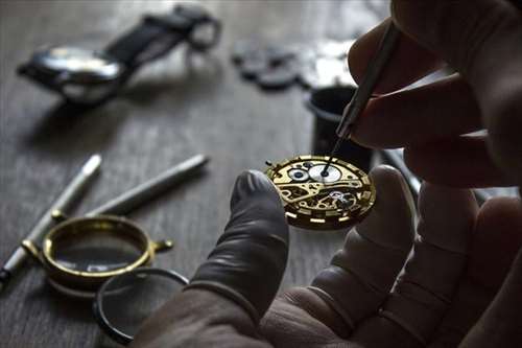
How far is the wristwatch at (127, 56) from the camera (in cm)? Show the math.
Edge pixels: (38, 83), (221, 23)
True span ~ 8.2 cm
Apparent span = sqrt((221 - 38)**2 + (83 - 23)**2) = 193 px
Focal length ~ 890 px
Depth = focal length * true span / apparent span = 890 * 8.2 / 193 = 37.8 cm
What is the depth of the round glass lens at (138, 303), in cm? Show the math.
Edge pixels: (174, 271), (109, 338)
True span ~ 2.7 cm
Apparent span = sqrt((174 - 109)**2 + (338 - 271)**2) = 93 px
Depth = focal length * true span / apparent span = 890 * 2.7 / 93 = 25.8 cm
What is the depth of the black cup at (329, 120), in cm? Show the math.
Edge pixels: (345, 85), (345, 161)
True span ~ 2.7 cm
Apparent span = 161 - 85 = 76 px
Depth = focal length * true span / apparent span = 890 * 2.7 / 76 = 31.6 cm
